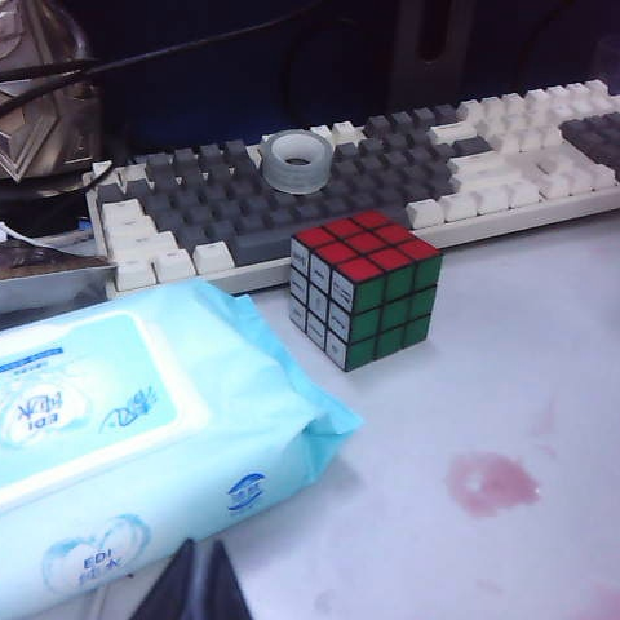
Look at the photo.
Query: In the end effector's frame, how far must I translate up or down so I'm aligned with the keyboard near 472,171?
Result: Down 3.3 centimeters
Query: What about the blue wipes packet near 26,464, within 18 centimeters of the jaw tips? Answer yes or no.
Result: Yes
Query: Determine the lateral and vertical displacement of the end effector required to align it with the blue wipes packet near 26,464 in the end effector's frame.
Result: Left 7.0 centimeters; down 6.2 centimeters
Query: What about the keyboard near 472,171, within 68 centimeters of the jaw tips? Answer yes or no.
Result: Yes
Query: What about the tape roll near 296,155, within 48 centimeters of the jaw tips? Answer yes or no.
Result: Yes
